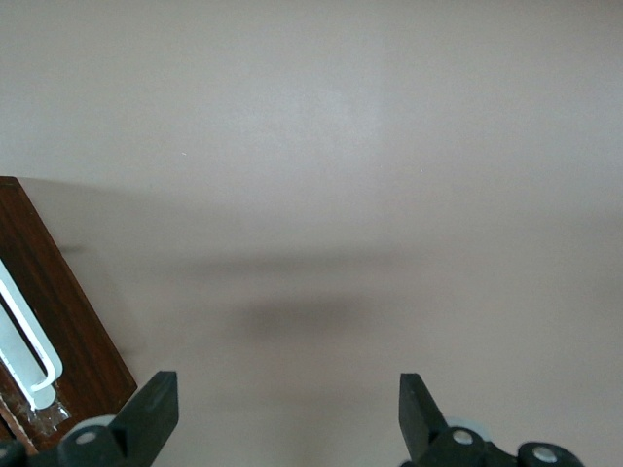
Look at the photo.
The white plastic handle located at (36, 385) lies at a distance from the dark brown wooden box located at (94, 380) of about 102mm.
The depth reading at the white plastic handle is 396mm.
